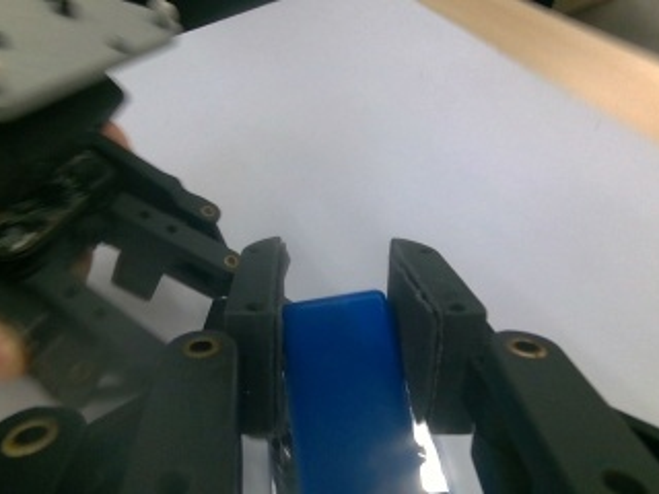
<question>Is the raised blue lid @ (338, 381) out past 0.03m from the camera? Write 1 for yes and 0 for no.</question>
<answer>1</answer>
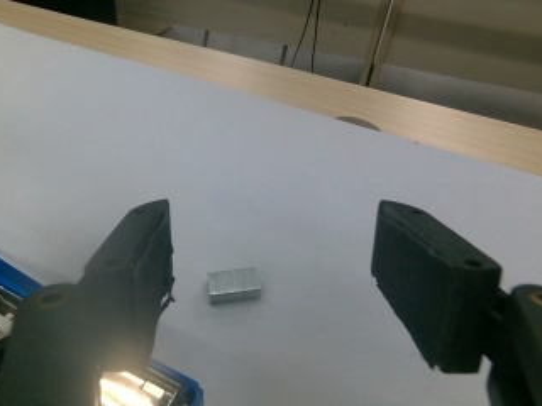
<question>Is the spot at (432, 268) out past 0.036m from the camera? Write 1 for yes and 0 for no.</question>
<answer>1</answer>
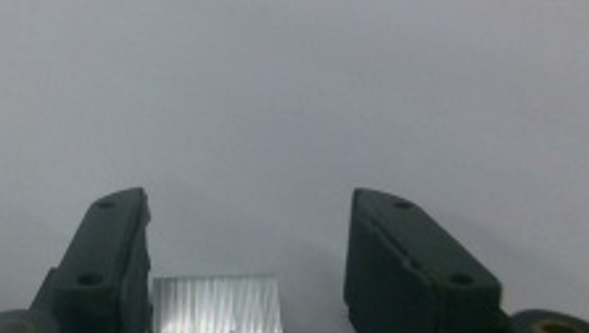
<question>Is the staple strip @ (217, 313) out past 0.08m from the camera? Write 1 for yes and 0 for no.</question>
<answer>1</answer>
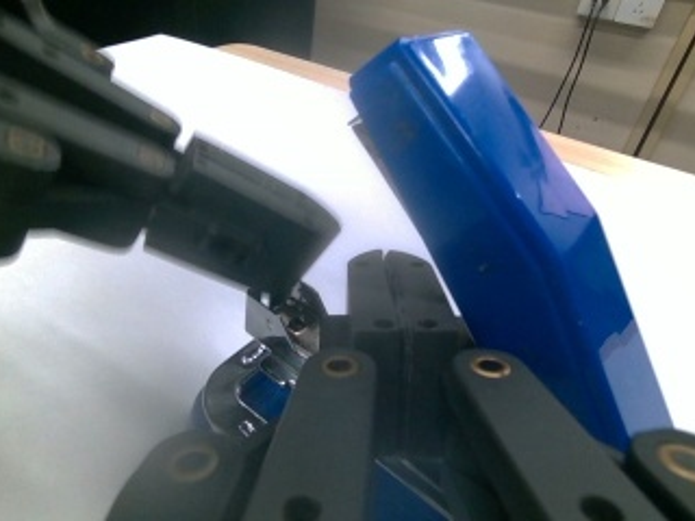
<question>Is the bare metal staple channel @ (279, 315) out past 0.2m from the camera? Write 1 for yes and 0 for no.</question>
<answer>0</answer>
